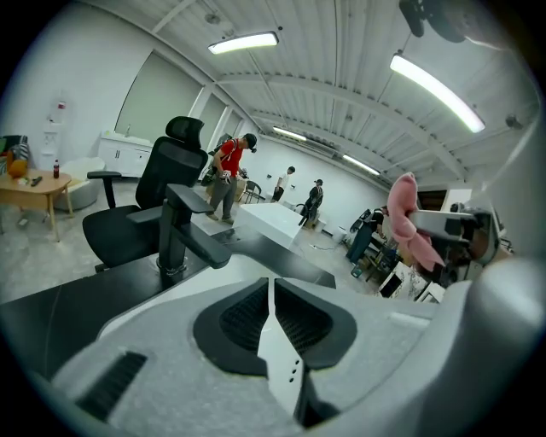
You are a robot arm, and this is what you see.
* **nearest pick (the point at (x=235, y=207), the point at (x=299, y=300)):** point at (x=299, y=300)
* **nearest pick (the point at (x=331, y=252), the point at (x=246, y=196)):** point at (x=331, y=252)
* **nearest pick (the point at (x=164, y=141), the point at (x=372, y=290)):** point at (x=164, y=141)
